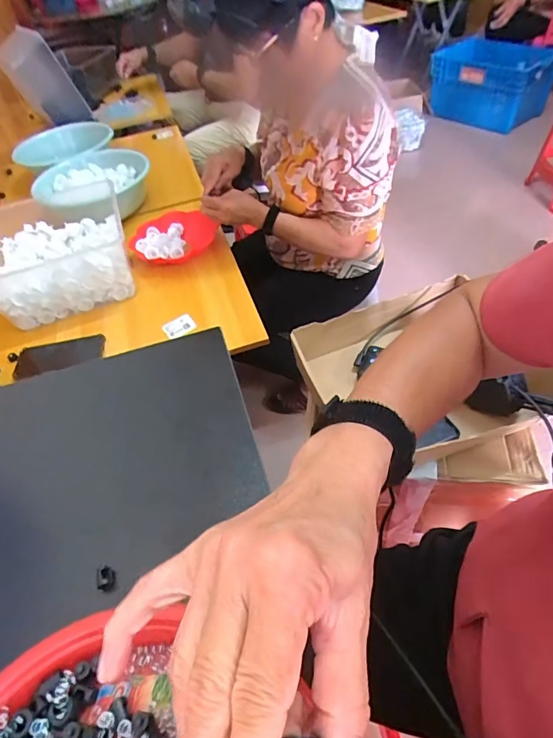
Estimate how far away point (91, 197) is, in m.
1.085
